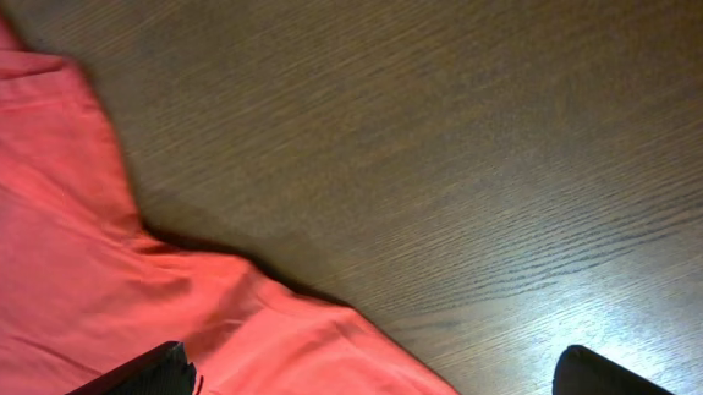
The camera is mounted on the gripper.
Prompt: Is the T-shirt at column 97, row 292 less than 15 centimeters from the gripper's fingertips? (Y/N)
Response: N

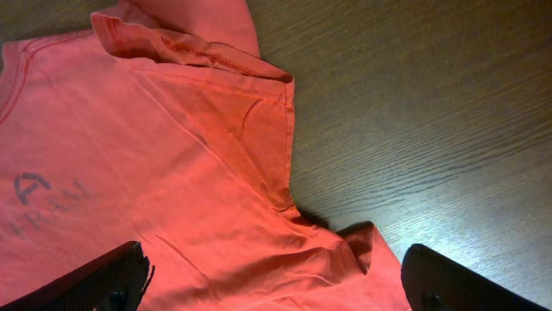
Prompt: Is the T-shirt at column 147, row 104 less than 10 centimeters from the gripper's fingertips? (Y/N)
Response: N

